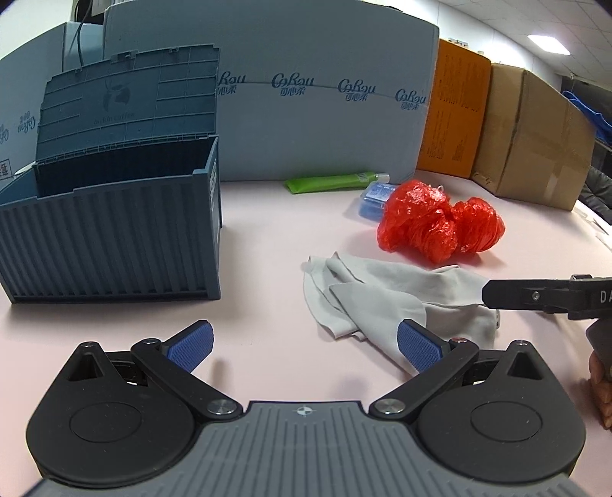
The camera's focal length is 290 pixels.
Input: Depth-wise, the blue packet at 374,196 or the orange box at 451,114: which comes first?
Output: blue packet
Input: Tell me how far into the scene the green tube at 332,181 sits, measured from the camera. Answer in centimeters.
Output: 38.6
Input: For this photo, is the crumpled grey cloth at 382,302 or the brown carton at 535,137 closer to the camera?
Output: crumpled grey cloth
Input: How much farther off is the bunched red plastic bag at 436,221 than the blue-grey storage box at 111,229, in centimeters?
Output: 9.9
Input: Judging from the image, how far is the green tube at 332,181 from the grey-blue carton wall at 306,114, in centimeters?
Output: 10.0
